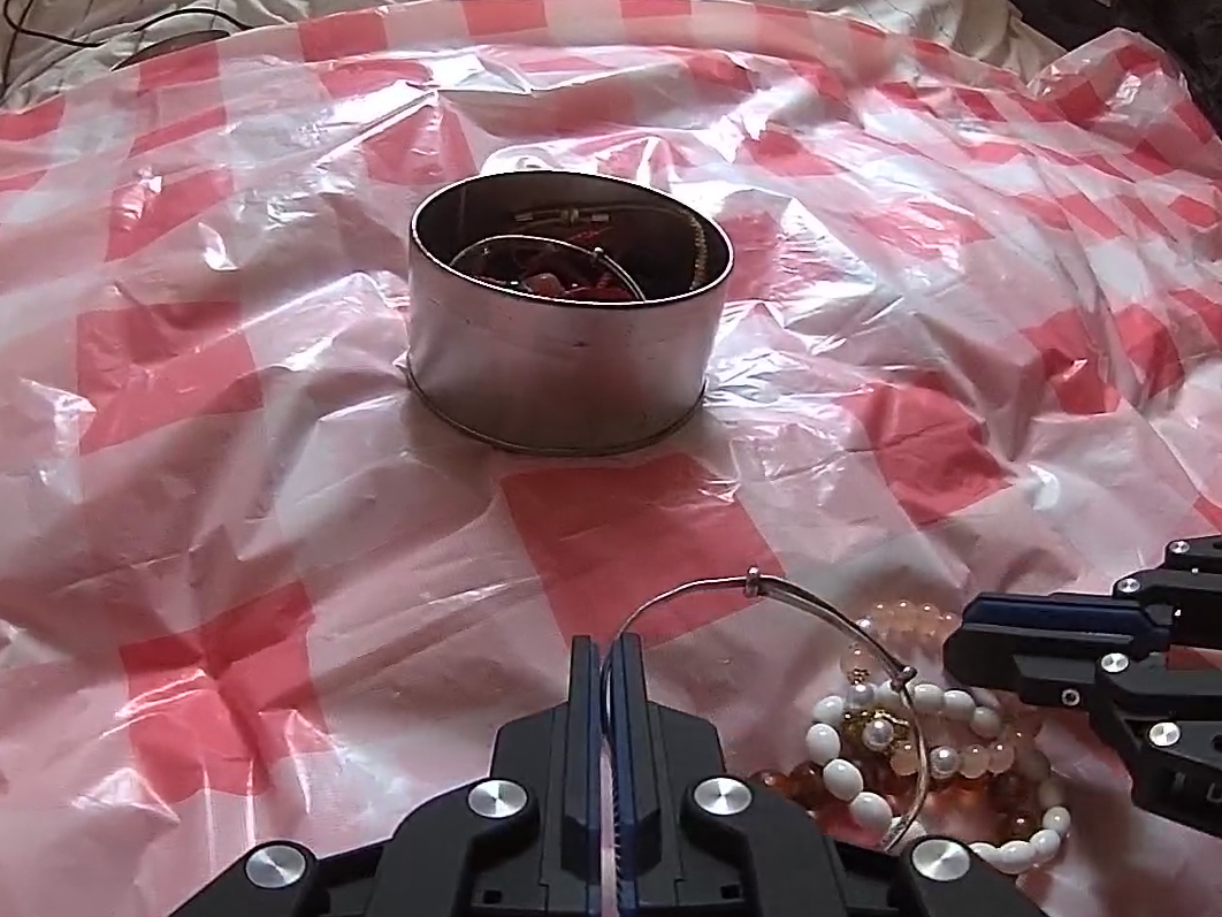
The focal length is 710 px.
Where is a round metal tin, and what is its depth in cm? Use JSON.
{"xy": [570, 343], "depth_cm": 17.8}
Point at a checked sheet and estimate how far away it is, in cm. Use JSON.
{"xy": [138, 419], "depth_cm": 16.7}
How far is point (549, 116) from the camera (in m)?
0.333
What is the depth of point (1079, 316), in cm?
26.8
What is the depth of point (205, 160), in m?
0.268
